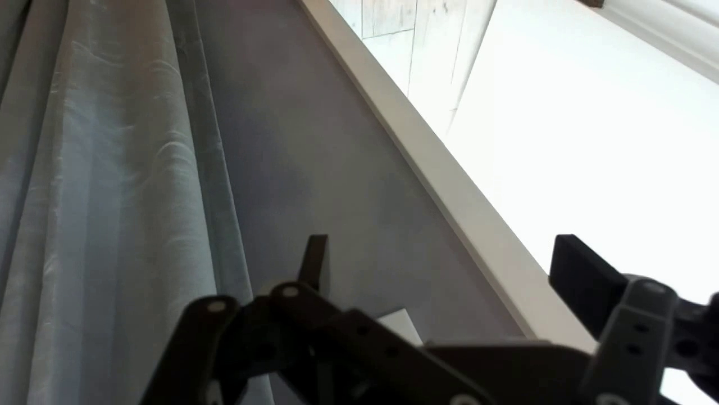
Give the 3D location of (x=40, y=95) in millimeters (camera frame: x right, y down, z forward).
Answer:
(-316, -107, 407)

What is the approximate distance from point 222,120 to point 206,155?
0.106m

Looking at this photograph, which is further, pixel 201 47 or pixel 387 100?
pixel 201 47

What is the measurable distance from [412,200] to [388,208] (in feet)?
0.103

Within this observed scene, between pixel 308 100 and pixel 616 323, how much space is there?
584 mm

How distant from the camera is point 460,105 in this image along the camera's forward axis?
2.189m

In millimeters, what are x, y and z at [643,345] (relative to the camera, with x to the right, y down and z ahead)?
(59, 30, 86)

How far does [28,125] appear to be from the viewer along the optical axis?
0.380 metres

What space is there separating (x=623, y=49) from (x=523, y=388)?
1447 millimetres

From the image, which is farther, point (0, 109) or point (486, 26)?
point (486, 26)

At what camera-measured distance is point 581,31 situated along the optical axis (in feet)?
4.414

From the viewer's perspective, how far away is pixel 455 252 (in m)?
0.436

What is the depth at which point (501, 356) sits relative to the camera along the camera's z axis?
92mm

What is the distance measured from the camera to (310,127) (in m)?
0.583

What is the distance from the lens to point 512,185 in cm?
200.7

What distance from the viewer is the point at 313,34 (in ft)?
2.546

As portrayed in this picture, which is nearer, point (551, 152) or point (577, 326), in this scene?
point (577, 326)
